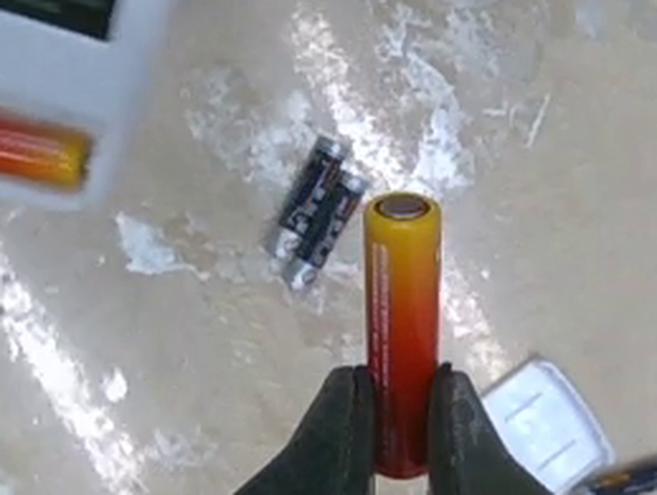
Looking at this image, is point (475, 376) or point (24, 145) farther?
point (475, 376)

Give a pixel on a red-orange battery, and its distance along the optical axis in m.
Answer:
(402,290), 0.132 m

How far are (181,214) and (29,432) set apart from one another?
8.8 cm

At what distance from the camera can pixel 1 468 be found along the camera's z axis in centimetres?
33.8

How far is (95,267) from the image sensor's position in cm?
33.2

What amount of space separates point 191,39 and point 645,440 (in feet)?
0.713

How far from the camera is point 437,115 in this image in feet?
1.110

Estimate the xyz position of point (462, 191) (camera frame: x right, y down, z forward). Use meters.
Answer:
(0.047, -0.019, 0.343)

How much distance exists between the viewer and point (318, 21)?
329mm

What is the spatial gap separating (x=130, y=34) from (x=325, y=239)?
0.565 ft

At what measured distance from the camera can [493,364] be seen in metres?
0.353

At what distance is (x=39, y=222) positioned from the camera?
328 mm

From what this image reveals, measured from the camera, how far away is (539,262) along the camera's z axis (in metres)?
0.350

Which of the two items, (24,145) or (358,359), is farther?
(358,359)

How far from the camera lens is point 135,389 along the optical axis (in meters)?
0.339

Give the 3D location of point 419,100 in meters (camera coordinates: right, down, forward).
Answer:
(0.031, -0.049, 0.337)

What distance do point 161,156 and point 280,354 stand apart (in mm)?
77

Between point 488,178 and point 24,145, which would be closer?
point 24,145
